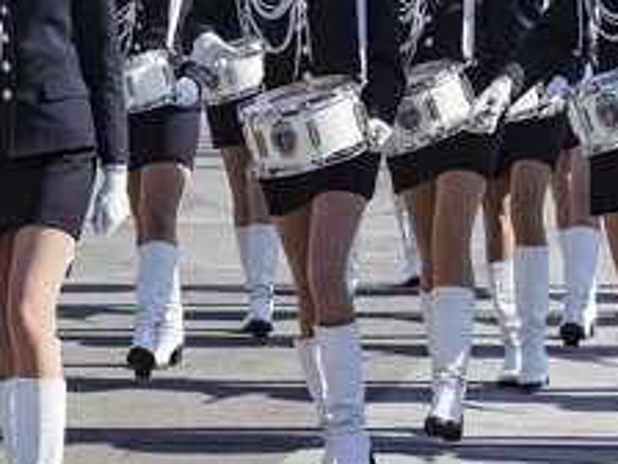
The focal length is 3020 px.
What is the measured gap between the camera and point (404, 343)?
15.8m

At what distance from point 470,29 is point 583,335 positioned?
3376 mm

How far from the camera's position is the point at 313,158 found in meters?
10.7

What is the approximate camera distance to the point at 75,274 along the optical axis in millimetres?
19757

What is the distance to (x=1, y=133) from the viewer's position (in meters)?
9.46

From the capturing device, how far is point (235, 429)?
12482 millimetres

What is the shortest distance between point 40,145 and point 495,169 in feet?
12.9

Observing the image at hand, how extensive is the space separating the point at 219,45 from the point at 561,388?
10.8ft

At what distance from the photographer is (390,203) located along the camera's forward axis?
2668 cm

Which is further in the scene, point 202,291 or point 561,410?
point 202,291

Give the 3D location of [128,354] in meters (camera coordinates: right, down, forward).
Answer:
(-0.87, 0.59, 14.60)

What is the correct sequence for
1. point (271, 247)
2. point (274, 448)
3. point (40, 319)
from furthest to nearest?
point (271, 247), point (274, 448), point (40, 319)

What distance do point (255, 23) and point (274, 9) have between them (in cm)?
12

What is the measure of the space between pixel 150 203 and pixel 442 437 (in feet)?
10.3

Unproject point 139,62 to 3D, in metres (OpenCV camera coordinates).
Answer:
(-0.84, -0.84, 14.90)

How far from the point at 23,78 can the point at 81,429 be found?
10.9ft

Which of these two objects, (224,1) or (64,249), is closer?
(64,249)

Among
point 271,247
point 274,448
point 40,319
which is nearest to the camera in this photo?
point 40,319

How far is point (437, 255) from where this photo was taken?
39.8 feet

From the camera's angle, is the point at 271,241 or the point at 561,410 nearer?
the point at 561,410

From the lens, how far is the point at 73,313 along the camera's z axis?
17376 mm

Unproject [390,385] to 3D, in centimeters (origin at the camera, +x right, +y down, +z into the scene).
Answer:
(37, 71, 1399)

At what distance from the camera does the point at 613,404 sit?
1330 centimetres
